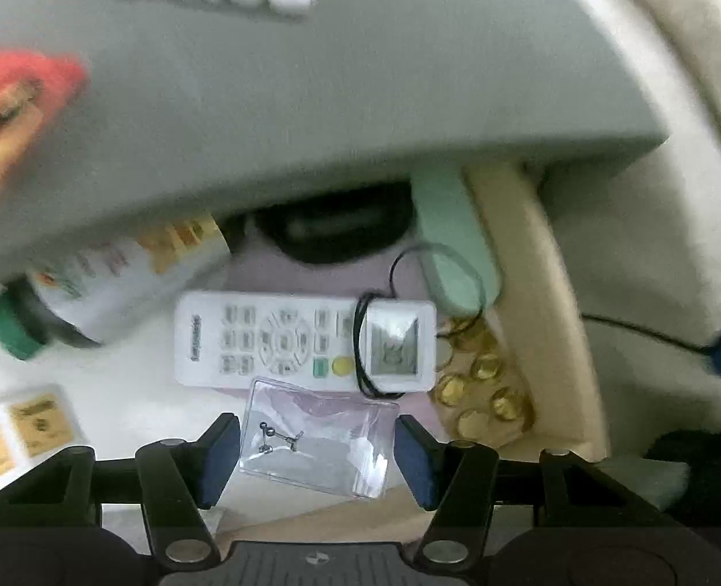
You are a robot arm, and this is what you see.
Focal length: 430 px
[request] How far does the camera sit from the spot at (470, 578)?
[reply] 2.1 inches
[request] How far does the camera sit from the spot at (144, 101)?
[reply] 5.7 inches
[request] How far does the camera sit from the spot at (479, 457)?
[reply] 3.6 inches
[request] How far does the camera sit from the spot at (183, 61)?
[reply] 6.1 inches
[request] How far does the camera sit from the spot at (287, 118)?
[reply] 6.1 inches
